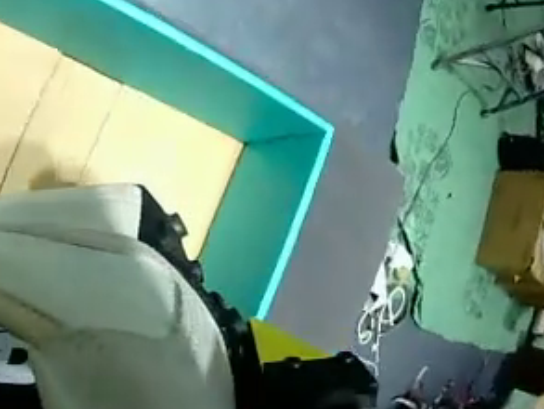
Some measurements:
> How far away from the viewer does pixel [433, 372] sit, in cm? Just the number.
208.1
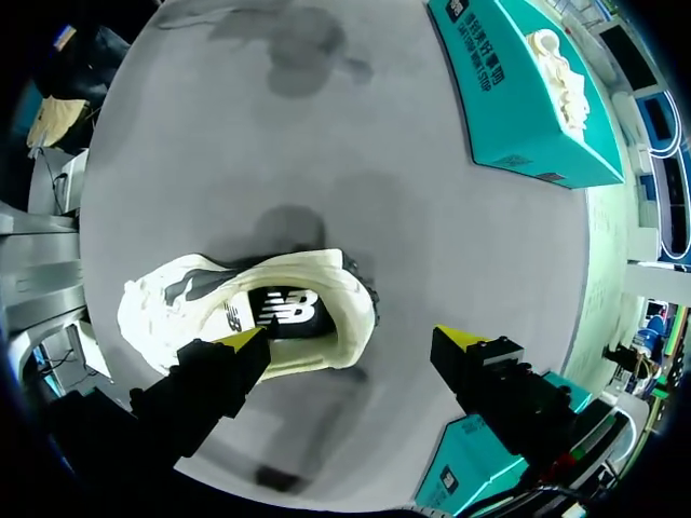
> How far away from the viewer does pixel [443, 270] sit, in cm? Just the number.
24.9
